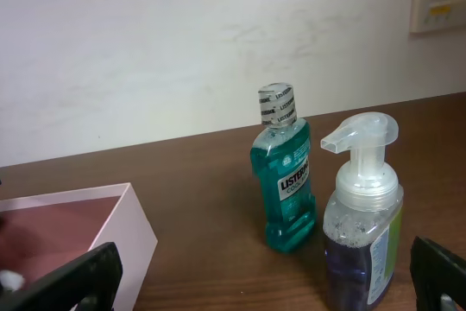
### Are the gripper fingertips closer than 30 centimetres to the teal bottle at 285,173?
yes

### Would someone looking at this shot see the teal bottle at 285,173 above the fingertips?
yes

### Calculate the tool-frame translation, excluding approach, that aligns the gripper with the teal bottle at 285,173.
2.7 centimetres to the right, 5.3 centimetres down

